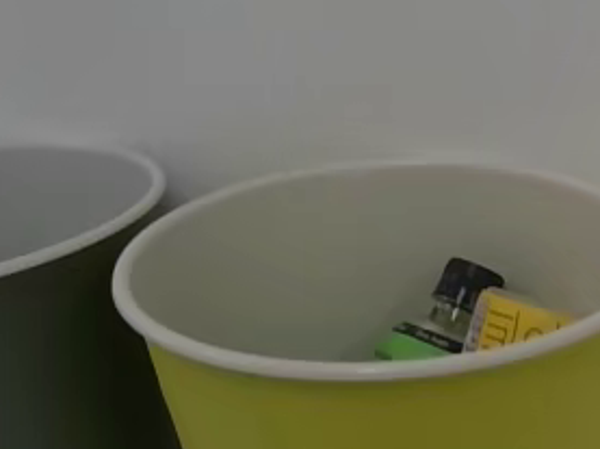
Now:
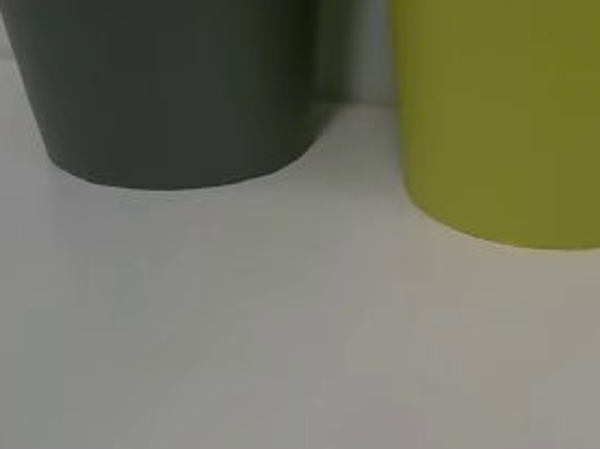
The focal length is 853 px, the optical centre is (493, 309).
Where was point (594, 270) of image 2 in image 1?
out of view
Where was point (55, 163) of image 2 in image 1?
out of view
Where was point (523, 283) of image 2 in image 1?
out of view
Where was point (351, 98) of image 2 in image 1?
out of view
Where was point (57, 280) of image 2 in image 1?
out of view
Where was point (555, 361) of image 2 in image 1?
out of view
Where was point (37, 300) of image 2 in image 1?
out of view
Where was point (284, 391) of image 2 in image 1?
out of view
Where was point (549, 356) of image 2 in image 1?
out of view
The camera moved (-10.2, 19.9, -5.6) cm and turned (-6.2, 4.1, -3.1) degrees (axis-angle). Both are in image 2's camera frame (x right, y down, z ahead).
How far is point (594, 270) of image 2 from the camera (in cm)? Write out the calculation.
In image 1: out of view, so can't triangulate
Depth by eye: about 42.5 cm
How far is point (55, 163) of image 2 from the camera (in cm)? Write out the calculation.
In image 1: out of view, so can't triangulate
Depth by eye: about 48.0 cm
